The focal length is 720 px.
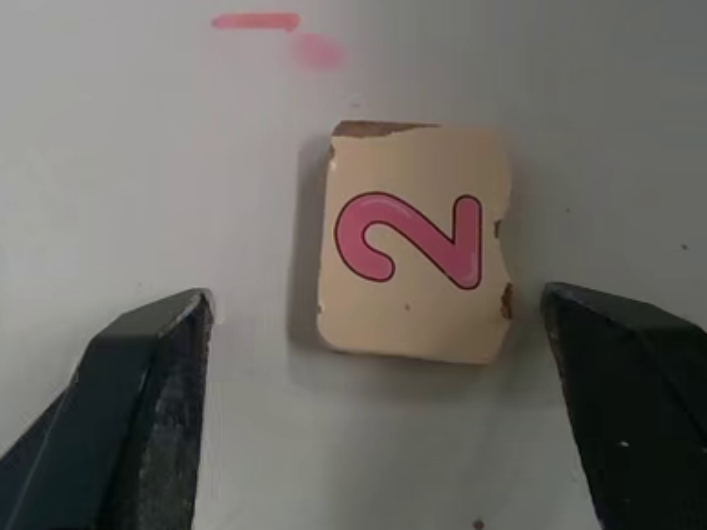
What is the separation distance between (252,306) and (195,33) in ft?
0.153

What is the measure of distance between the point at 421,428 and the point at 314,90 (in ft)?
0.179

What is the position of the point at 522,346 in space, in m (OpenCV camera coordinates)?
(0.024, 0.012, 0.105)

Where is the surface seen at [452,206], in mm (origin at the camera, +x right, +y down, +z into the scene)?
(14, -9, 106)

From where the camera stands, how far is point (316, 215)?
0.108 m

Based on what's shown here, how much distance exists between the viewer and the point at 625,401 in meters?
0.078

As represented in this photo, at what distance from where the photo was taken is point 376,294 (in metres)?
0.103

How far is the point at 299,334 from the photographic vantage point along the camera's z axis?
0.339 ft

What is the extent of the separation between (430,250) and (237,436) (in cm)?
3.8

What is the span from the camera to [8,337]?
0.100 meters

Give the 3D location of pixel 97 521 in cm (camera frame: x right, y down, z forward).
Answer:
(-2.0, 2.0, 5.6)

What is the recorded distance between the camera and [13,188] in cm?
10.6

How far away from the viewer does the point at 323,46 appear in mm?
116

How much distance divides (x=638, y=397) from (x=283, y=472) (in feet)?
0.154

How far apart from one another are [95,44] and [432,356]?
0.239 ft

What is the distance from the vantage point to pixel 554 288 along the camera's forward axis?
0.102 metres

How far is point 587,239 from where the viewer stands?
4.34 inches

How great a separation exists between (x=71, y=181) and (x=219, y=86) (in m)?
0.027
